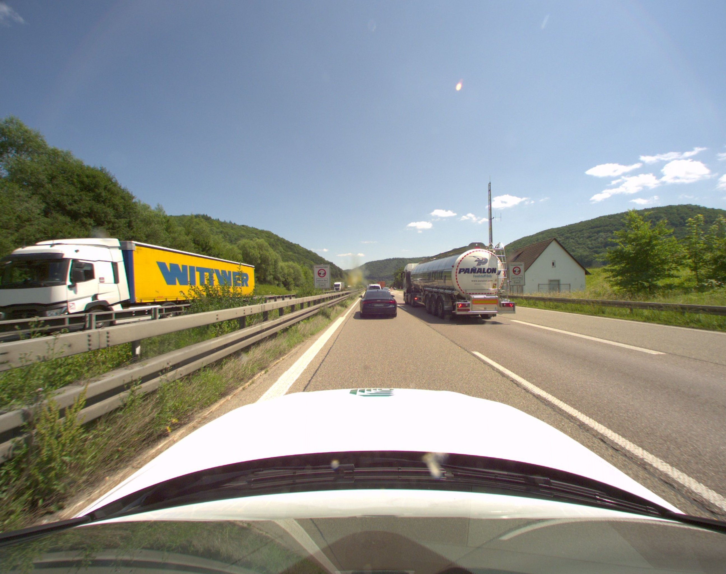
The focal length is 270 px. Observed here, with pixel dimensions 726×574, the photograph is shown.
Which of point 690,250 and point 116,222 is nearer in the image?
point 690,250

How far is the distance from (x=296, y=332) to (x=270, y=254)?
62.1 m

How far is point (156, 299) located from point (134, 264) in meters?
2.01

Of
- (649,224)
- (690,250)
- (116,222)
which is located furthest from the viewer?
(116,222)

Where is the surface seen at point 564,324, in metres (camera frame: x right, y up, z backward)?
(7.61, -1.49, -10.51)

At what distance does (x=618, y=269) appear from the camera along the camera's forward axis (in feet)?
59.9

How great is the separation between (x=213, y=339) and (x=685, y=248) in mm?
24667

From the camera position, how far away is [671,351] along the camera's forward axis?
20.0 feet

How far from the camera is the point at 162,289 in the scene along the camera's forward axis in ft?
47.4

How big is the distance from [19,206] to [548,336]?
33596mm

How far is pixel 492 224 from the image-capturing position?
155 ft

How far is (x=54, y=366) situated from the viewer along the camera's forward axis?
7.94ft

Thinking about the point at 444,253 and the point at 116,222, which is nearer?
the point at 444,253

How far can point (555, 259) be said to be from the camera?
103 ft

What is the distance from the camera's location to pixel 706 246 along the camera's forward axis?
15.3m

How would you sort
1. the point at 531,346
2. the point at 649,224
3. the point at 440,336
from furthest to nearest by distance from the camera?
the point at 649,224, the point at 440,336, the point at 531,346

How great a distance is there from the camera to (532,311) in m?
16.1

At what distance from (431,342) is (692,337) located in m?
7.47

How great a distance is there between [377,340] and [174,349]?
4.82m

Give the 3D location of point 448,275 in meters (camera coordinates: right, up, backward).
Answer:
(3.52, 0.41, -11.96)

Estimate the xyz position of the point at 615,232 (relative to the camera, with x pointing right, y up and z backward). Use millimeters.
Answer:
(15886, 3369, -17442)

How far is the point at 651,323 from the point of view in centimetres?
1070

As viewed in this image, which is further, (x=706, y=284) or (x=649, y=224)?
(x=649, y=224)
